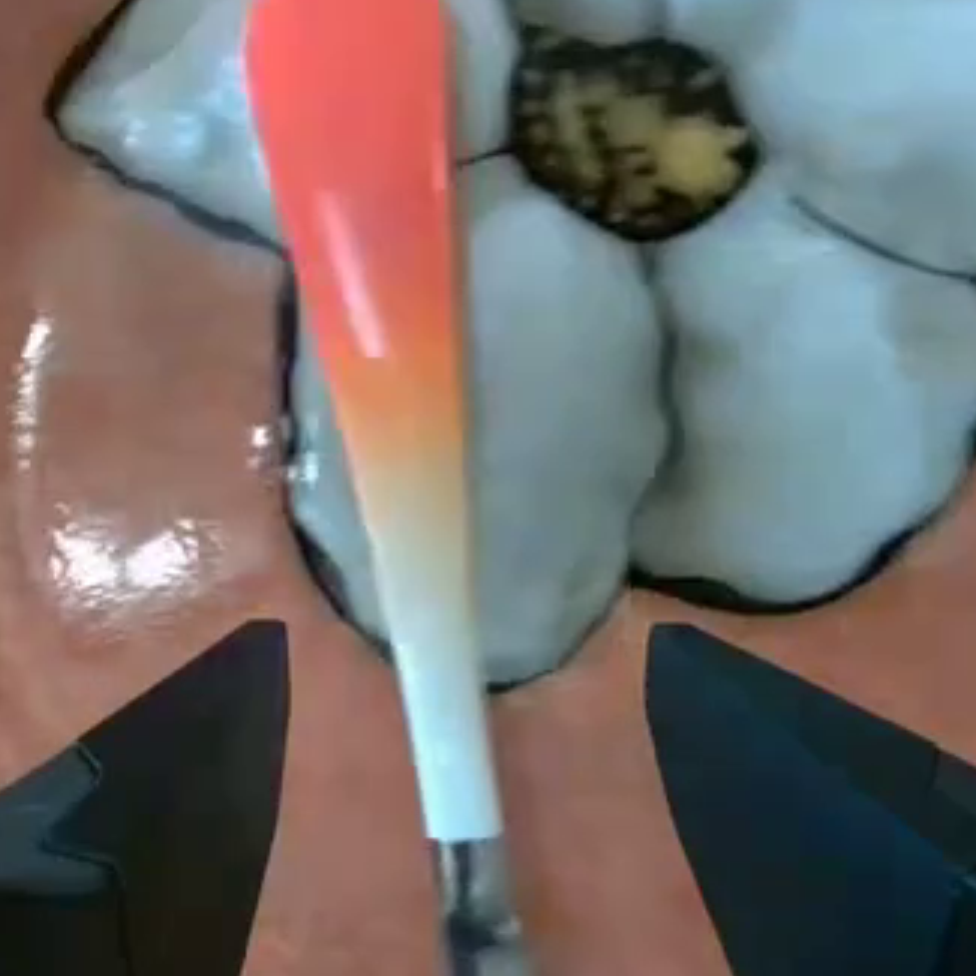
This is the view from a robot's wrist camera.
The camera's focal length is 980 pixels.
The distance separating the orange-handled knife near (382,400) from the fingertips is 32 mm.
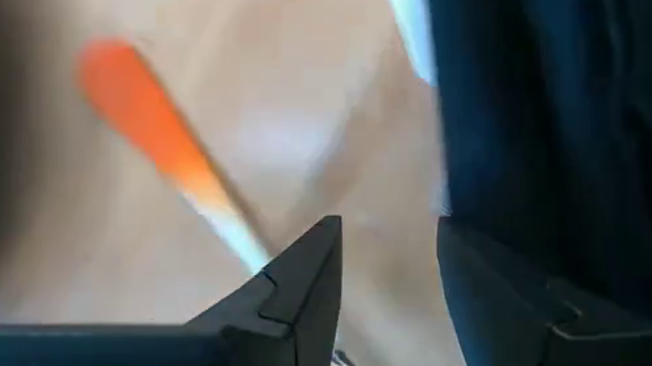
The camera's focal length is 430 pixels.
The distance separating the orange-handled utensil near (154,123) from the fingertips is 81 mm.
